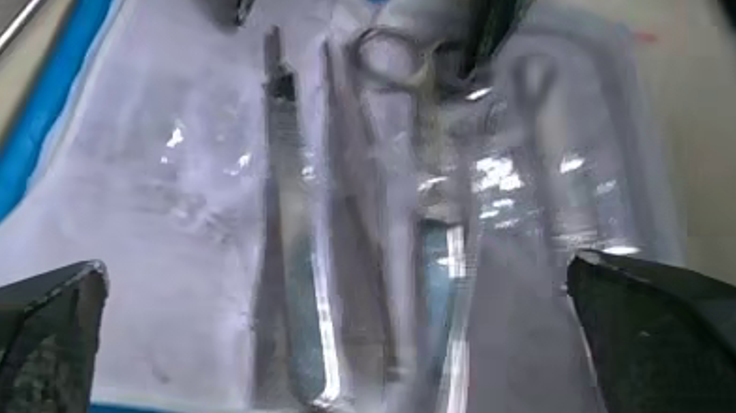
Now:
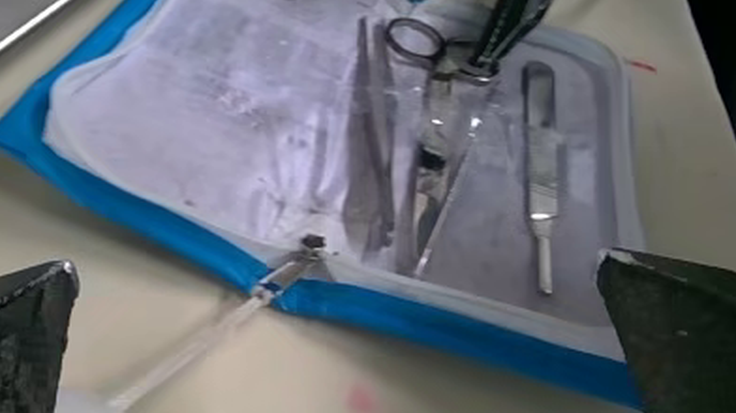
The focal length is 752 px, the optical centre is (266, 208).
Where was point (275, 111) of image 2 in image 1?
[240, 213]
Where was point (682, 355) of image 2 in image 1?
on the gripper
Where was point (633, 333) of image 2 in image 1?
on the gripper
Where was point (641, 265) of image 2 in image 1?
on the gripper
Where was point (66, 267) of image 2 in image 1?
on the gripper
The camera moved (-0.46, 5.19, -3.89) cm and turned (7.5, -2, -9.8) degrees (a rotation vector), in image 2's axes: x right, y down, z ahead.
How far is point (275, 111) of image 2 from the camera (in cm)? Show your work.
Same point in image 1: (240, 213)
Lens distortion: small
Without the rotation = (240, 213) rotated by (-7.5, 2, 9.8) degrees = (257, 309)
Shift in y = 309 - 111 = 198 px
Pixels from centre = 309 - 208 = 101 px
Depth = (focal length * move down - pixels from centre * move ahead) / shift = (752 * 5.19 - 101 * (-3.89)) / 198 = (3902.88 - (-392.89)) / 198 = 4295.77 / 198 = 21.7 cm
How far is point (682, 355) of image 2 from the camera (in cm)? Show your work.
Same point in image 1: it moves with the camera, so can't triangulate
Depth ~ 8.1 cm
